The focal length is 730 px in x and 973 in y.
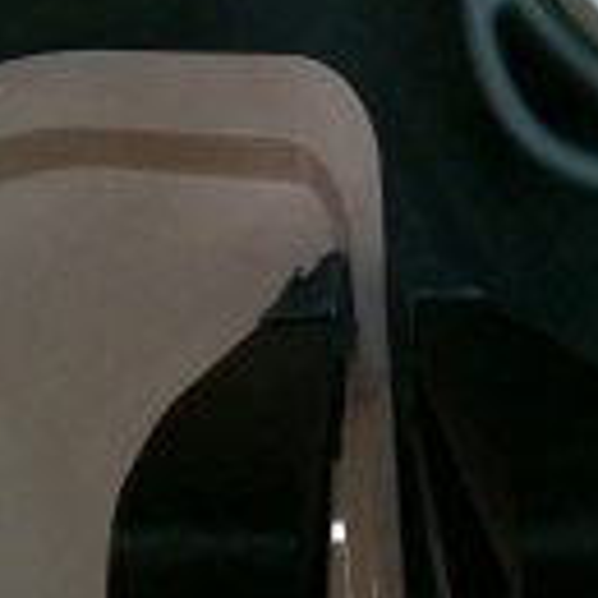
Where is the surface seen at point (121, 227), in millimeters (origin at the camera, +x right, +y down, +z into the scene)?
(-41, -12, 167)

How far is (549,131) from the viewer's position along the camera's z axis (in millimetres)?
160

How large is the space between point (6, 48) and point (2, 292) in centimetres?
4.7

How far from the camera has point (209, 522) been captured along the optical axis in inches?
2.90

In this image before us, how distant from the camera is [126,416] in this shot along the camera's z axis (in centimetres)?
16.8

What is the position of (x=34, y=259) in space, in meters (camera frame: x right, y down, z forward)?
(-0.062, -0.007, 0.171)

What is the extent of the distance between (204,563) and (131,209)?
0.341ft

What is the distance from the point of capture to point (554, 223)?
0.526ft

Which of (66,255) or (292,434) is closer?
(292,434)

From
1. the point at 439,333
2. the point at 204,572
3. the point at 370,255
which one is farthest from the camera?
the point at 370,255

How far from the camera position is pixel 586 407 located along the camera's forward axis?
3.27 inches

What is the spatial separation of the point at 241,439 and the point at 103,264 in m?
0.10

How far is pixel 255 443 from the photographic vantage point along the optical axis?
8.2 cm

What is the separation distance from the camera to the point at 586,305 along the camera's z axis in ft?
0.52

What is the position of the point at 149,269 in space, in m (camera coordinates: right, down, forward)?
(-0.034, -0.005, 0.166)

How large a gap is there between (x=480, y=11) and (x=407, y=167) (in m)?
0.03

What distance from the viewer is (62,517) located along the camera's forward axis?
0.564ft

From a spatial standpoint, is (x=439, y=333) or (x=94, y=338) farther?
(x=94, y=338)

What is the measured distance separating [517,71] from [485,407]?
93mm

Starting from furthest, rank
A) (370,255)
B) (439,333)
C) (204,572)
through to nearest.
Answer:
(370,255), (439,333), (204,572)

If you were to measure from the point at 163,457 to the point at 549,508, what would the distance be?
1.59 inches

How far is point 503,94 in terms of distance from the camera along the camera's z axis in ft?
0.53

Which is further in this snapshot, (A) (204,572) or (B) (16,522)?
(B) (16,522)
